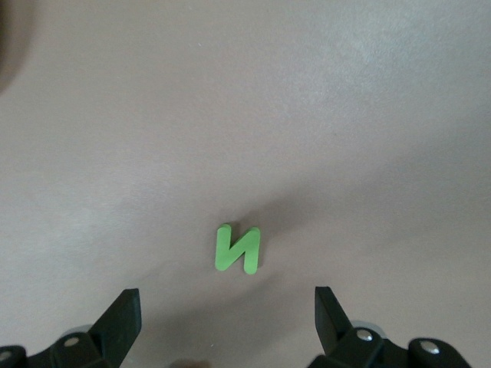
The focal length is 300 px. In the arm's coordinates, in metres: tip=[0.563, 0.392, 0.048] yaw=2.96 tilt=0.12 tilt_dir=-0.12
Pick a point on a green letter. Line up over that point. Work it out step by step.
Green letter: pixel (248, 244)
Going straight down, the gripper lands at: (238, 262)
Offset right in the picture ≈ 0.008 m
Offset up in the picture ≈ 0.013 m
Picture right, in the arm's axes = (cos(yaw), sin(yaw)) = (cos(2.96), sin(2.96)) = (-0.984, 0.181)
Picture up, in the arm's axes = (-sin(yaw), cos(yaw)) = (-0.181, -0.984)
Move = offset right * picture right + offset up * picture up = 0.008 * (-0.984, 0.181) + 0.013 * (-0.181, -0.984) = (-0.010, -0.011) m
New position = tip + move = (0.563, 0.392) + (-0.010, -0.011) = (0.553, 0.381) m
Length of the move = sqrt((-0.010)^2 + (-0.011)^2) = 0.015 m
Already lined up (within 0.02 m)? 0.015 < 0.02, so yes
